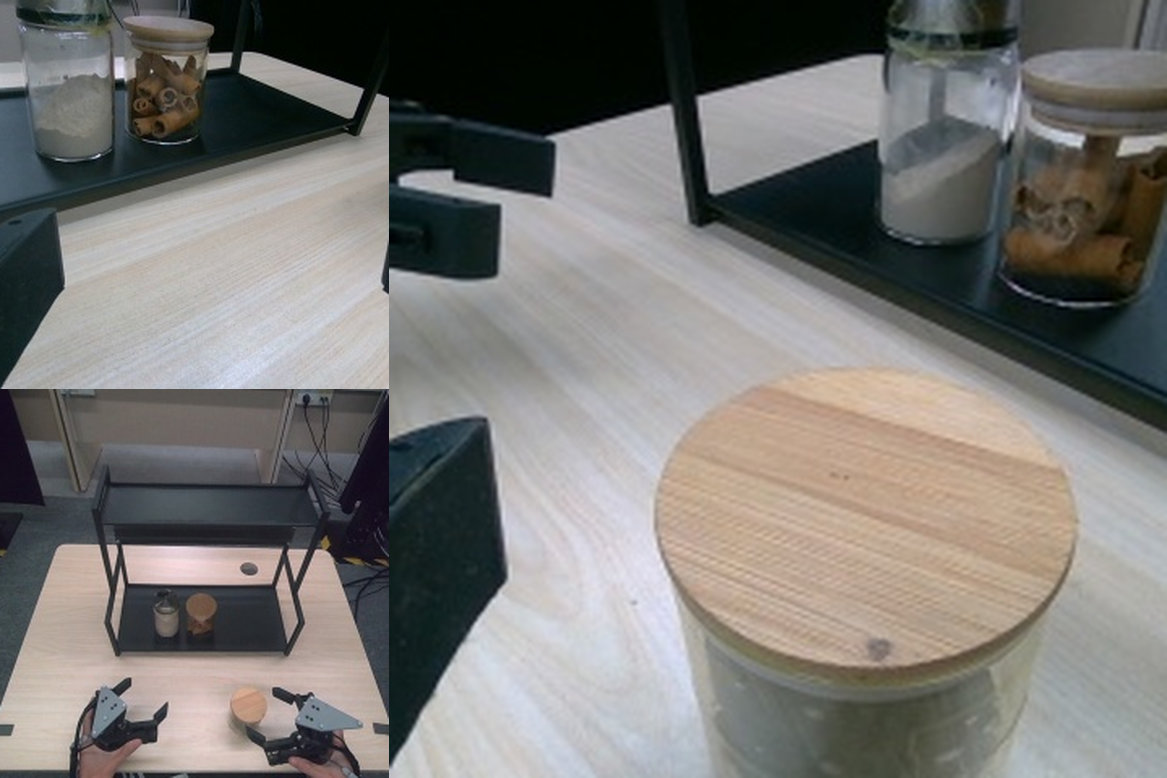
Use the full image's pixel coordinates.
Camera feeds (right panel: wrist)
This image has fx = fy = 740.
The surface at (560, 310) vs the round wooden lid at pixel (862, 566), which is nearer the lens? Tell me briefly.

the round wooden lid at pixel (862, 566)

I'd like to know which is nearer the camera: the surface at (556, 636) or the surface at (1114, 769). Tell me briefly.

Should be the surface at (1114, 769).

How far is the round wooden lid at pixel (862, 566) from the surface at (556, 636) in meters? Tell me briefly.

~0.142 metres

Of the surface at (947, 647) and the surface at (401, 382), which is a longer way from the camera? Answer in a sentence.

The surface at (401, 382) is further.

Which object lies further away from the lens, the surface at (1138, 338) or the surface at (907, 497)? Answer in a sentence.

The surface at (1138, 338) is further away.

